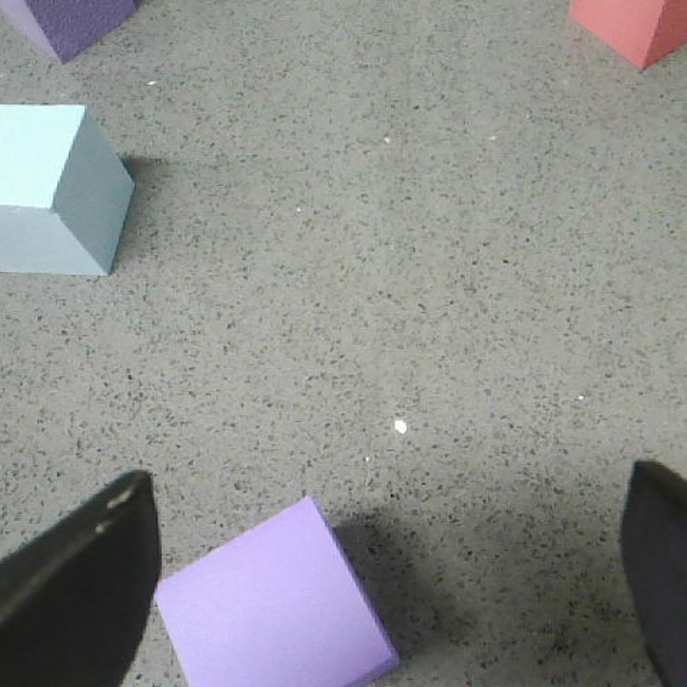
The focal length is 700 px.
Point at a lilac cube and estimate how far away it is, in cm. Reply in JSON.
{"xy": [62, 27], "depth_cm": 42.3}
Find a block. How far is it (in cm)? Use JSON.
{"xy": [33, 185], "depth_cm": 31.6}
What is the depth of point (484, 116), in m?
0.401
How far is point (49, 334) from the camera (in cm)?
35.3
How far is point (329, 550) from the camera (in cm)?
24.0
